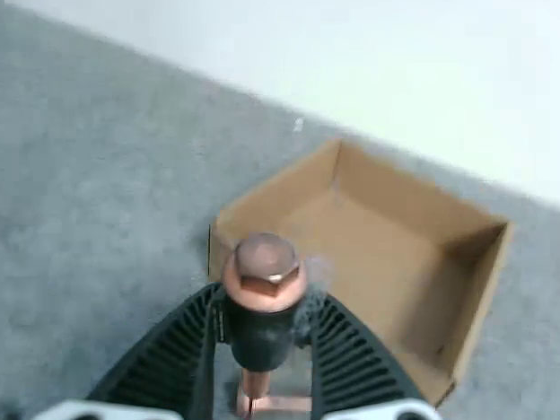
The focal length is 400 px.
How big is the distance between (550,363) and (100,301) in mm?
289

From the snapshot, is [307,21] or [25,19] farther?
[25,19]

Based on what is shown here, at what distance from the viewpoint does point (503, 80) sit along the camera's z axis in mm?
383

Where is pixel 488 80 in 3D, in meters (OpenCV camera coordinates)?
(0.201, -0.125, 0.388)

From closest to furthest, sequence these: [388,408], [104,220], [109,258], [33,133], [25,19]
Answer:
[388,408] < [109,258] < [104,220] < [33,133] < [25,19]

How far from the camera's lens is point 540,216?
1.305ft

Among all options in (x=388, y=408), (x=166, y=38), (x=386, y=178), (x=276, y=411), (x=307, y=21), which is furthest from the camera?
(x=166, y=38)

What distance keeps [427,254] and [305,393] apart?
158mm

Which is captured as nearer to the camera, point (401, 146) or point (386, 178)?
point (386, 178)

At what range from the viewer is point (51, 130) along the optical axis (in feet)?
1.22

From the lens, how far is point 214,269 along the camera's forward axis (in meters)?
0.26

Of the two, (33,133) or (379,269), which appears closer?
(379,269)

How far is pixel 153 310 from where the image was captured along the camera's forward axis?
24.5 cm

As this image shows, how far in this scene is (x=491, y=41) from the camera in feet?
1.22

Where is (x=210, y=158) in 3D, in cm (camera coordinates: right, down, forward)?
(-6.5, -4.8, 38.0)

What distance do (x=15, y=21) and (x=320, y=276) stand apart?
0.64m

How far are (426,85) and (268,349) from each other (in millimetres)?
378

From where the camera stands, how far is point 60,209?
0.973 ft

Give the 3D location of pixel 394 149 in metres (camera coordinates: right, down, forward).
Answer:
(0.130, -0.069, 0.457)

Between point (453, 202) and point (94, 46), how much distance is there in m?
0.48

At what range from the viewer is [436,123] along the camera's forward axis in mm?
429

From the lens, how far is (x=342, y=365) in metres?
0.09

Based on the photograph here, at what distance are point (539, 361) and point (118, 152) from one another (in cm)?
36.1
